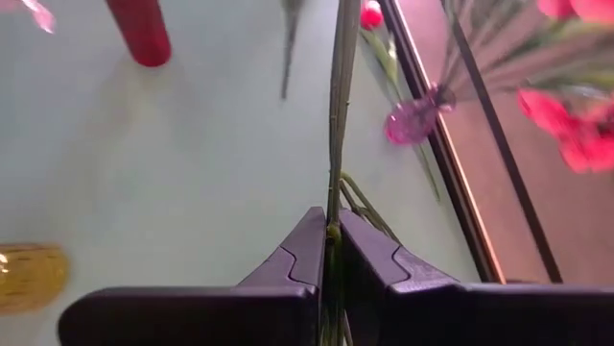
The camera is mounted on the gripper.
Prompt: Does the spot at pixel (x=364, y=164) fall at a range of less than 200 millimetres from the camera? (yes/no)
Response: no

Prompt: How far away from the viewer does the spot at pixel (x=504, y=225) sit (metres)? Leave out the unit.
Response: 1.494

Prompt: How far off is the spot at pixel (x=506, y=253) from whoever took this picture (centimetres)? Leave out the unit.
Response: 145.5

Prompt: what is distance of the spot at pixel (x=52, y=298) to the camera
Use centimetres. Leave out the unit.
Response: 30.7

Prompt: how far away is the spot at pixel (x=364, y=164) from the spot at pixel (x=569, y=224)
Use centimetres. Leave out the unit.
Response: 173.5

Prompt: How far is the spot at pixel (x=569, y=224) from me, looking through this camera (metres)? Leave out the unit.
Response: 1.584

